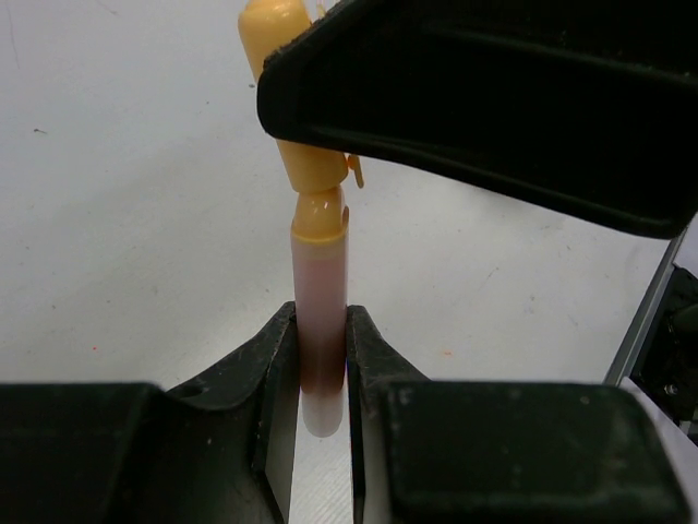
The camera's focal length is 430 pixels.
lens-to-spot at pixel (x=188, y=164) distance (inches) ... 16
sensor-to-spot at pixel (x=357, y=236) distance (inches) ... 16
the spot at pixel (x=39, y=140) z distance from camera (inches) ... 14
farther item, the spot at pixel (x=255, y=161) vs the spot at pixel (x=63, y=334) ... spot at pixel (x=255, y=161)
the spot at pixel (x=357, y=236) to the spot at pixel (x=39, y=140) straight line (inches) ... 11
